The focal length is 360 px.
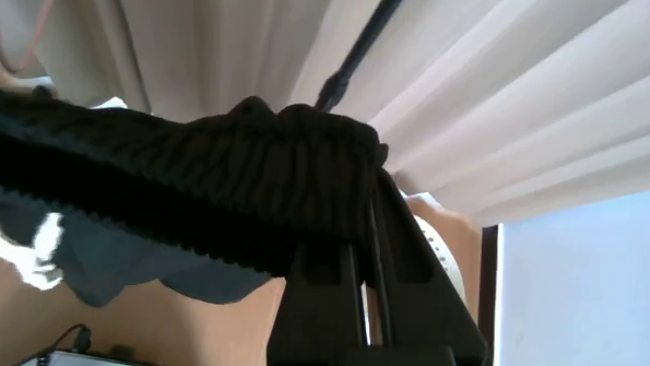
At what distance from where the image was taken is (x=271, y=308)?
1.19 metres

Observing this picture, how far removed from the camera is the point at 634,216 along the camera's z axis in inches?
38.56

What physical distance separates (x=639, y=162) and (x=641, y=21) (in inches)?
21.14

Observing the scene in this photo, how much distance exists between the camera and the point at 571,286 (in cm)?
109.3

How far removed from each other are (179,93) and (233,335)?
76.4cm

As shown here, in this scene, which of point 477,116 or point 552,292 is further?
point 552,292

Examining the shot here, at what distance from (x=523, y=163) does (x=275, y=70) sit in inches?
29.78

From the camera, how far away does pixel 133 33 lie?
0.76m

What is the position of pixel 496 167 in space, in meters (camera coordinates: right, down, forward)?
(0.531, -0.047, 1.093)

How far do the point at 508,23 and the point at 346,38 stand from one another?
0.943ft

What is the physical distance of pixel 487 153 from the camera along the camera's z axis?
1023 mm

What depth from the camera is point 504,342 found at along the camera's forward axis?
1274 millimetres

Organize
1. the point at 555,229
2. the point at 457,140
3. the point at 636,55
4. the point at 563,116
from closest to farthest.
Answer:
the point at 636,55, the point at 563,116, the point at 457,140, the point at 555,229

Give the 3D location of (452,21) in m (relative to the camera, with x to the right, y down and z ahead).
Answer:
(0.220, -0.278, 0.610)

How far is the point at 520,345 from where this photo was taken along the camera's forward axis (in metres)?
1.21

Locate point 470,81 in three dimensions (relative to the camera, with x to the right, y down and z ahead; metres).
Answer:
(0.311, -0.217, 0.758)

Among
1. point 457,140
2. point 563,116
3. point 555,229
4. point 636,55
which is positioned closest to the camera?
point 636,55

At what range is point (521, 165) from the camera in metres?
1.05

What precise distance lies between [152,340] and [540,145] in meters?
1.23

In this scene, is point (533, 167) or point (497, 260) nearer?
point (533, 167)

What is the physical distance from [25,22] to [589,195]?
1.56 meters

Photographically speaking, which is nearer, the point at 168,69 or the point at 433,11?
the point at 433,11

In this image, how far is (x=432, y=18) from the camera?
62.4 centimetres
